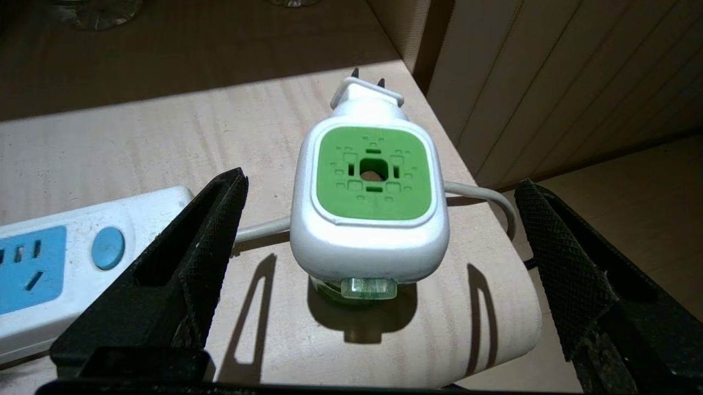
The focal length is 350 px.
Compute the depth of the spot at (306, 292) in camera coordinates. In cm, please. About 18.6cm.
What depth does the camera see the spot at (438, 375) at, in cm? About 17.9cm.
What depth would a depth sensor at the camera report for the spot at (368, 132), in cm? About 12.8cm.
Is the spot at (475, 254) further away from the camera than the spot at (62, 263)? Yes.
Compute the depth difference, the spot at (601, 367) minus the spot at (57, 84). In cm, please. About -17.8cm.
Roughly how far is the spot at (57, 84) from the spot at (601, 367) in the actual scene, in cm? About 33.8cm.
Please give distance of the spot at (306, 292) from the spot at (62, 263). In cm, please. About 10.7cm.
